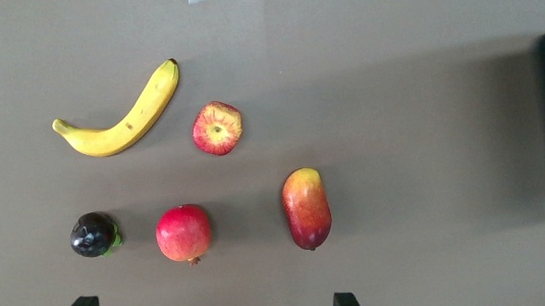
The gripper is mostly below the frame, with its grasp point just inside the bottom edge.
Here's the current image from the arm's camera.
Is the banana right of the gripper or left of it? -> left
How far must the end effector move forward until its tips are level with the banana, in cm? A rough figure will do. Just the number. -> 38
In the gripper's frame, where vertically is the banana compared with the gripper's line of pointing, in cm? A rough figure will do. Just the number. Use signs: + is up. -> +4
